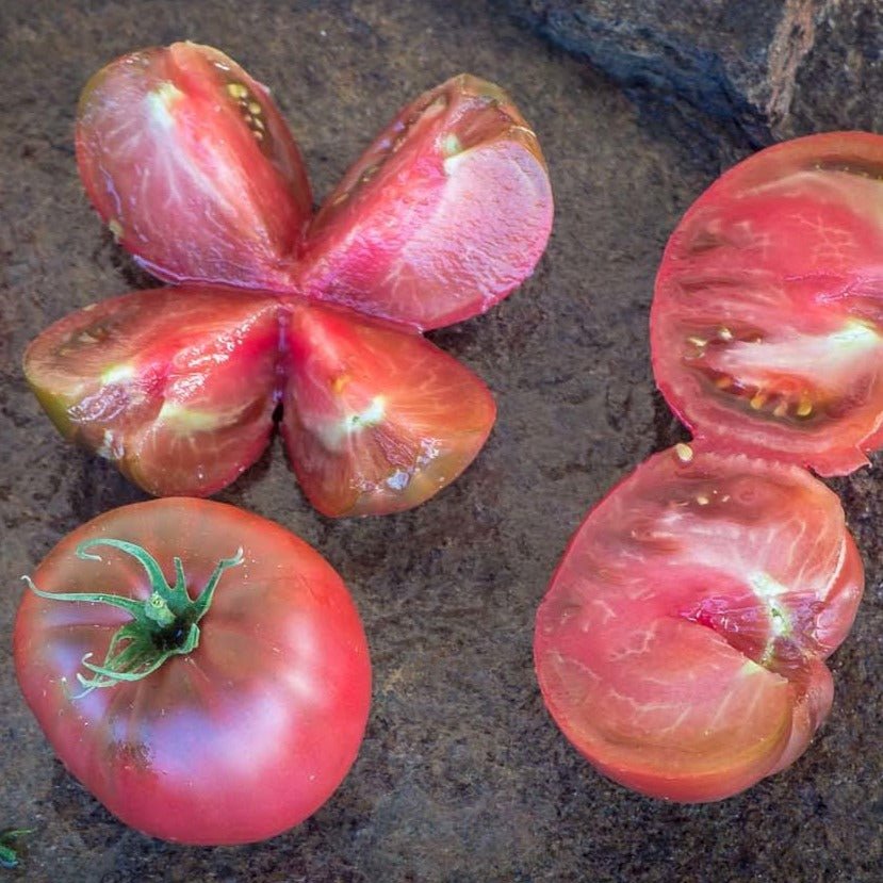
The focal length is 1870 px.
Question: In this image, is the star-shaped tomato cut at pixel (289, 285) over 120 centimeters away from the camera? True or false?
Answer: false

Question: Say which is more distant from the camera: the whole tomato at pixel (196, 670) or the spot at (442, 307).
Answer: the spot at (442, 307)

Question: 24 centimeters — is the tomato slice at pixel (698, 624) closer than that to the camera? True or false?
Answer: false

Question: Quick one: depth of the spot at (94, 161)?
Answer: 47.2 centimeters

